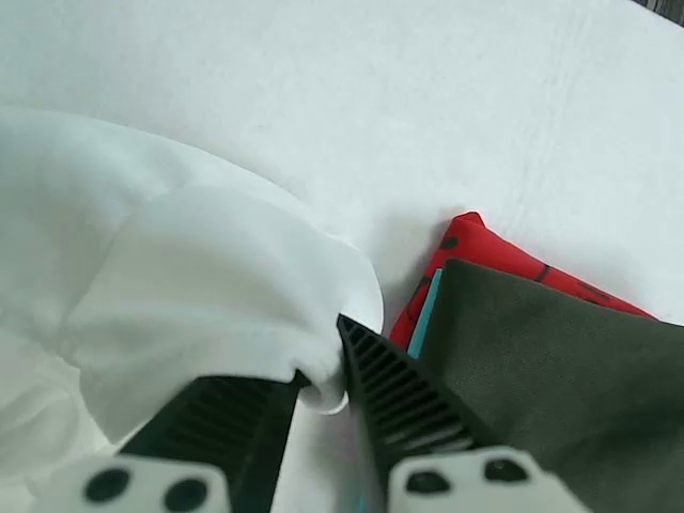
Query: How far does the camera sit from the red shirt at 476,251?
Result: 0.235 meters
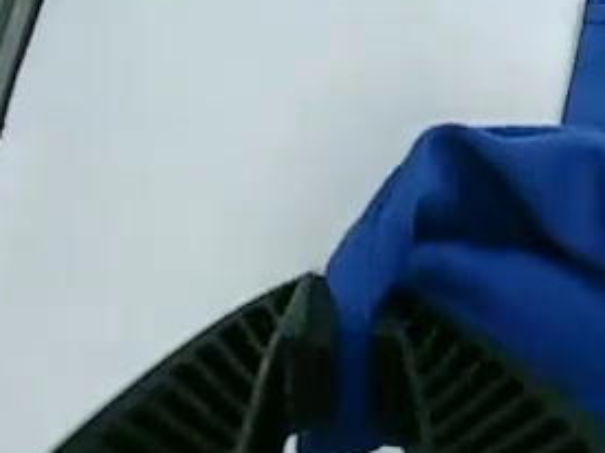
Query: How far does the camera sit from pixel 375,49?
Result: 0.349 meters
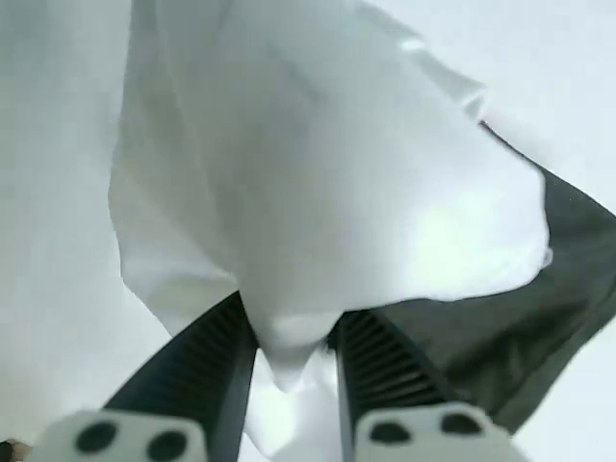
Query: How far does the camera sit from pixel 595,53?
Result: 0.317 meters
